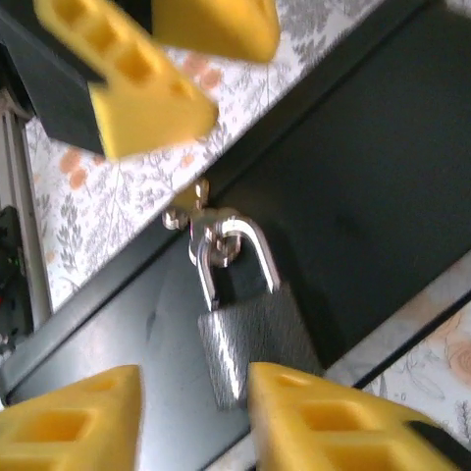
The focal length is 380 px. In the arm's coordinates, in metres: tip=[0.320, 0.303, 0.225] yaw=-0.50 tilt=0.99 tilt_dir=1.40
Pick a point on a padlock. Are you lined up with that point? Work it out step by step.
Padlock: pixel (262, 328)
Going straight down, the gripper lands at: (231, 388)
Error right in the picture ≈ 0.012 m
Error up in the picture ≈ 0.016 m
Picture right, in the arm's axes = (cos(yaw), sin(yaw)) = (cos(-0.50), sin(-0.50)) = (0.878, -0.479)
Picture up, in the arm's axes = (-sin(yaw), cos(yaw)) = (0.479, 0.878)
Move = error right × picture right + error up × picture up = 0.012 × (0.878, -0.479) + 0.016 × (0.479, 0.878) = (0.018, 0.008) m
New position = tip + move = (0.320, 0.303) + (0.018, 0.008) = (0.338, 0.311) m
Distance to move = √(0.018² + 0.008²) = 0.01970 m
Lined up (within 0.02 m)? 0.01970 < 0.02, so yes
